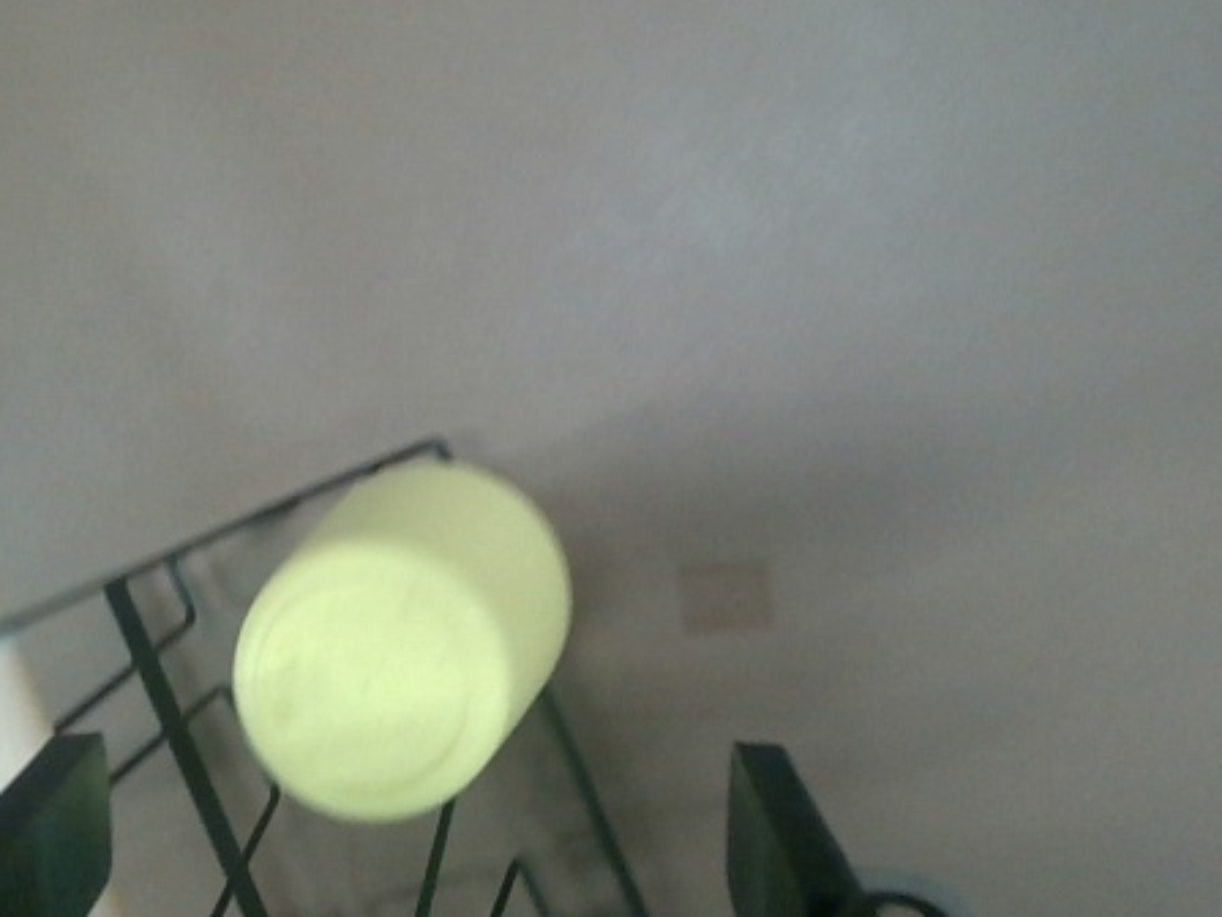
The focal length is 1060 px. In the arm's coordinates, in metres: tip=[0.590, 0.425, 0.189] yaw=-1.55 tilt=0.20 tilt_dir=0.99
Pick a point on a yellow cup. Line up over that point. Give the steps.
Yellow cup: pixel (402, 639)
Going straight down, the gripper lands at: (472, 694)
Offset right in the image ≈ -0.014 m
Offset up in the image ≈ 0.009 m
Image right, in the arm's axes = (cos(yaw), sin(yaw)) = (cos(-1.55), sin(-1.55)) = (0.021, -1.000)
Image up, in the arm's axes = (-sin(yaw), cos(yaw)) = (1.000, 0.021)
Move = offset right * image right + offset up * image up = -0.014 * (0.021, -1.000) + 0.009 * (1.000, 0.021) = (0.009, 0.014) m
Target = tip + move = (0.590, 0.425) + (0.009, 0.014) = (0.599, 0.439) m
Length of the move = sqrt(0.009^2 + 0.014^2) = 0.017 m
Already lined up (within 0.02 m)? 0.017 < 0.02, so yes
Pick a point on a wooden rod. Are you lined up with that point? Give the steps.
Wooden rod: pixel (1, 700)
Going straight down, the gripper lands at: (472, 694)
Offset right in the image ≈ -0.082 m
Offset up in the image ≈ 0.003 m
Image right, in the arm's axes = (cos(yaw), sin(yaw)) = (cos(-1.55), sin(-1.55)) = (0.021, -1.000)
Image up, in the arm's axes = (-sin(yaw), cos(yaw)) = (1.000, 0.021)
Move = offset right * image right + offset up * image up = -0.082 * (0.021, -1.000) + 0.003 * (1.000, 0.021) = (0.001, 0.082) m
Target = tip + move = (0.590, 0.425) + (0.001, 0.082) = (0.591, 0.507) m
Length of the move = sqrt(0.001^2 + 0.082^2) = 0.082 m
Lined up (within 0.02 m)? 0.082 >= 0.02, so no
